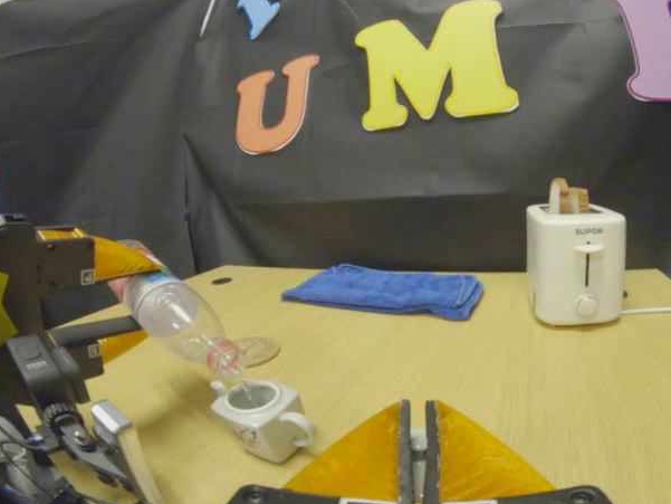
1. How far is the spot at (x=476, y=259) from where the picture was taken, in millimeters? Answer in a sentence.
The spot at (x=476, y=259) has a depth from the camera of 683 millimeters.
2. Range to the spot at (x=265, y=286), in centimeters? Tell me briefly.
The spot at (x=265, y=286) sits 81 centimeters from the camera.
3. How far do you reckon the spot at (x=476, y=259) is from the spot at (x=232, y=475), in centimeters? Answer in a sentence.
In the real scene, the spot at (x=476, y=259) and the spot at (x=232, y=475) are separated by 62 centimeters, point to point.
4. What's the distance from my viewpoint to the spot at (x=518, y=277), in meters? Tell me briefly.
The depth of the spot at (x=518, y=277) is 0.61 meters.
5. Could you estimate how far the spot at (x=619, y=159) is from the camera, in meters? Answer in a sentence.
The distance from the camera to the spot at (x=619, y=159) is 0.44 meters.
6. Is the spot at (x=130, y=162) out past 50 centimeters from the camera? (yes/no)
yes
